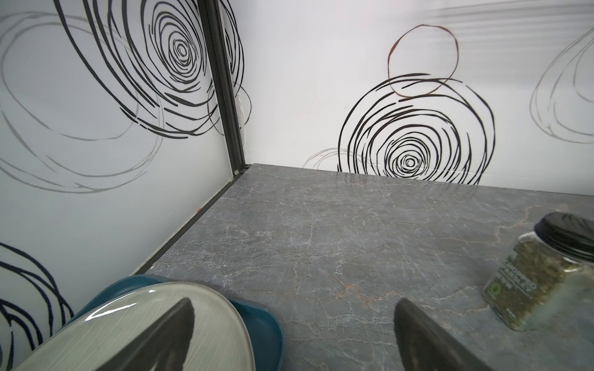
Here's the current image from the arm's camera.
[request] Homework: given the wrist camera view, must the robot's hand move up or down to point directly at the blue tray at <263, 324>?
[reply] Down
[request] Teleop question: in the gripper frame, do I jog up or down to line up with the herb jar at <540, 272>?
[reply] Down
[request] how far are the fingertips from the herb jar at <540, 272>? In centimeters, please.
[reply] About 22.2 centimetres
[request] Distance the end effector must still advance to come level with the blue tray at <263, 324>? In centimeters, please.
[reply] About 6.4 centimetres
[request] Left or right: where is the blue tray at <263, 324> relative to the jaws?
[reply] Left
